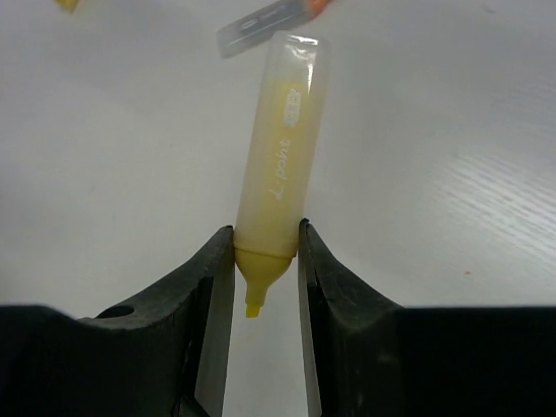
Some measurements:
Wider than 10 mm? I mean the yellow marker located at (294, 83).
1) Yes 2) No
1
How long is the yellow marker located at (294, 83), as best you can tell?
1) 49 mm 2) 103 mm 3) 217 mm
2
How far does the camera sit from the yellow marker located at (294, 83)?
1) 239 mm 2) 144 mm 3) 87 mm 4) 395 mm
2
